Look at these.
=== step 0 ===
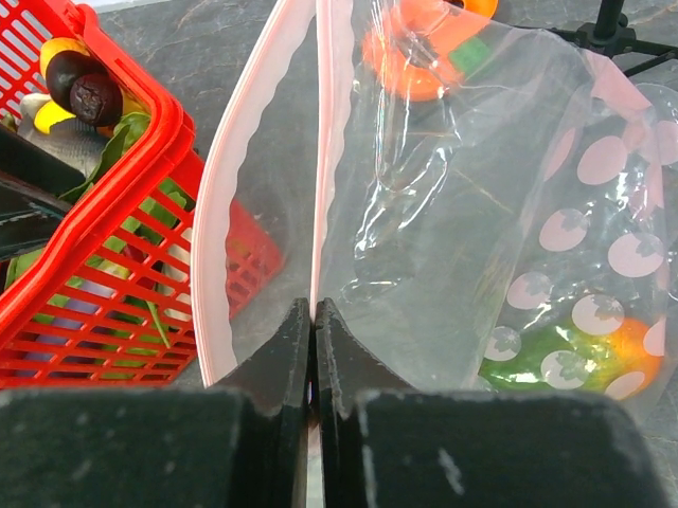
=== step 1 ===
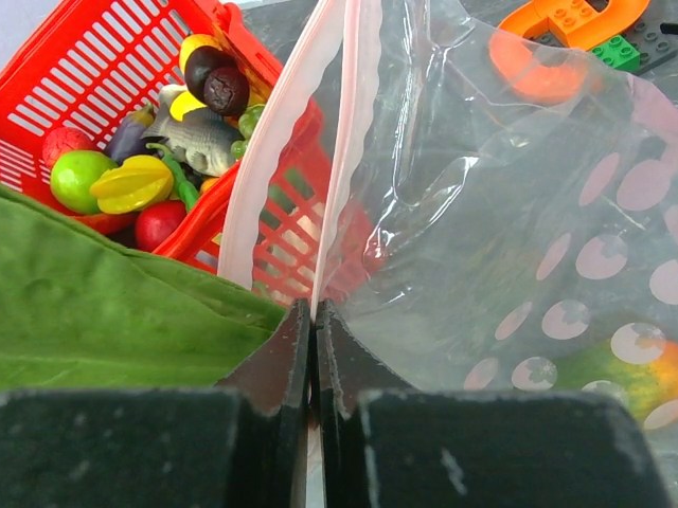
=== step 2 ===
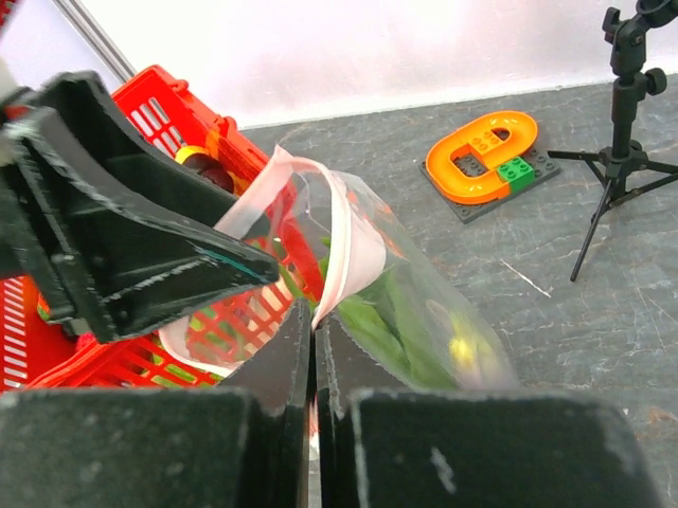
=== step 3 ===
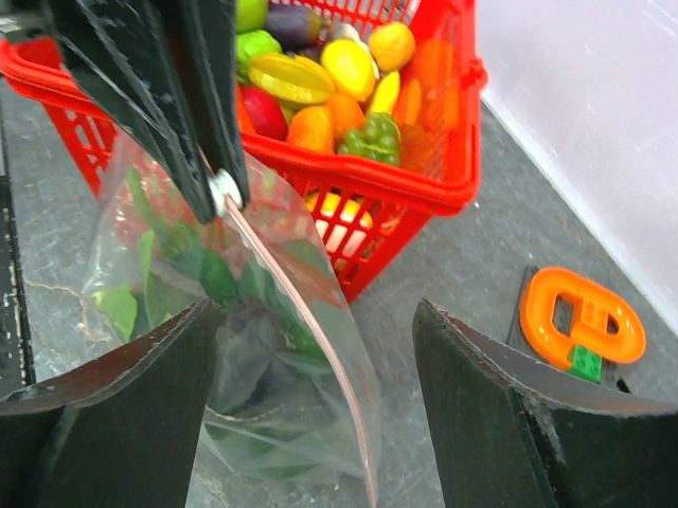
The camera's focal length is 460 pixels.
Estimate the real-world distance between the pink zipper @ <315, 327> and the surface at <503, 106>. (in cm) approx. 73.5 centimeters
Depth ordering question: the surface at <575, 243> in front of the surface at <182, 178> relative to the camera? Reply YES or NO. NO
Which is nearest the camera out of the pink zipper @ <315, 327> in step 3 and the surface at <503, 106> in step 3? the pink zipper @ <315, 327> in step 3
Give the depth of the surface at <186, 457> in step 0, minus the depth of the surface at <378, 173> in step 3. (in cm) -25.6 centimeters
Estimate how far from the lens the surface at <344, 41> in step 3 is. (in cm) approx. 59.4 centimeters
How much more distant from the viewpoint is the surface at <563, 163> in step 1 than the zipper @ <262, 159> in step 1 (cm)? approx. 16.8 centimeters
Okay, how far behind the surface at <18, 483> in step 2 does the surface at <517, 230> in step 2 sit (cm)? approx. 50.0 centimeters
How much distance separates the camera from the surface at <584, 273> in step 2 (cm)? approx. 46.8 centimeters
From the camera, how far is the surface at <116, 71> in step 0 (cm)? approx. 25.9 centimeters
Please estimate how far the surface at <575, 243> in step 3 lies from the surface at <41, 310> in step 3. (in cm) approx. 65.5 centimeters
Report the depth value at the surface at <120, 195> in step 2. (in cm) approx. 17.4 centimeters
